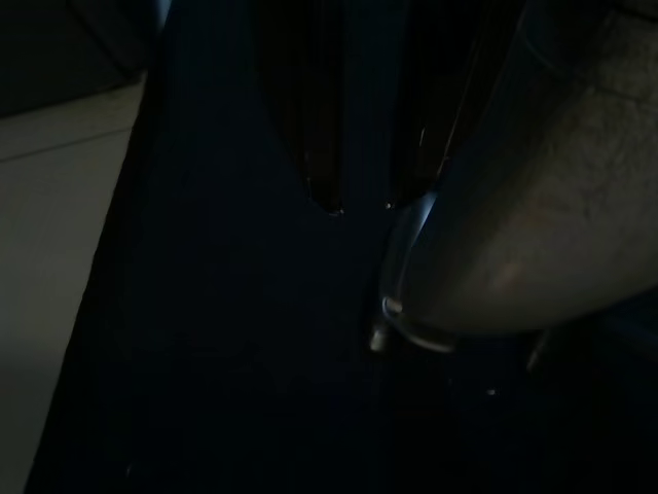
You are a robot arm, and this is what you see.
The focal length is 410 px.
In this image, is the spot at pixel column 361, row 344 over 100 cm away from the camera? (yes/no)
No.
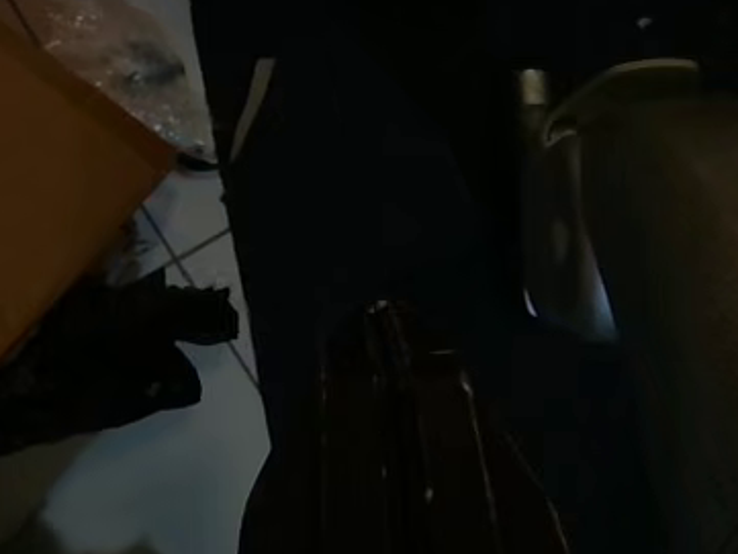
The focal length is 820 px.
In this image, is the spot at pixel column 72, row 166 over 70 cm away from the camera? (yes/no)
No.
